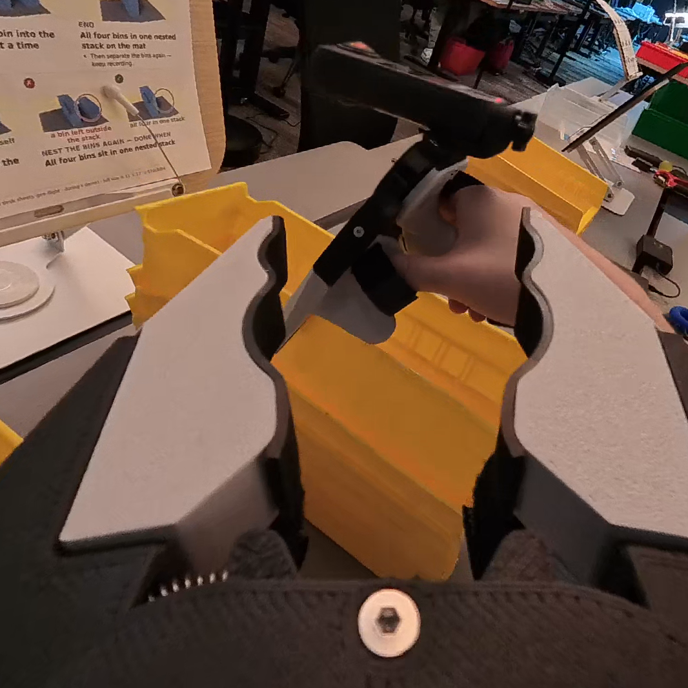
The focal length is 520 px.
Input: At what distance from the camera does pixel (559,126) appear?
A: 77.7 cm B: 156.2 cm
Output: B: 156.2 cm
Input: 49 cm: is pixel (384,401) farther than that from the camera?
A: No B: Yes
Output: A: No
Input: Calculate the distance from pixel (21,116) to pixel (208,305).
A: 17.3 cm B: 34.5 cm
Output: B: 34.5 cm
Input: What's the camera's distance to pixel (417,355)?
A: 122.2 cm B: 40.5 cm C: 70.4 cm D: 23.3 cm
Output: B: 40.5 cm
Input: How far off is pixel (21,116) from whoever took this picture?
A: 76.9 cm B: 7.4 cm C: 35.3 cm D: 16.2 cm
Output: C: 35.3 cm
Input: What's the depth of pixel (304,209) in this frame?
A: 75.0 cm B: 118.4 cm C: 294.8 cm D: 186.8 cm
Output: A: 75.0 cm
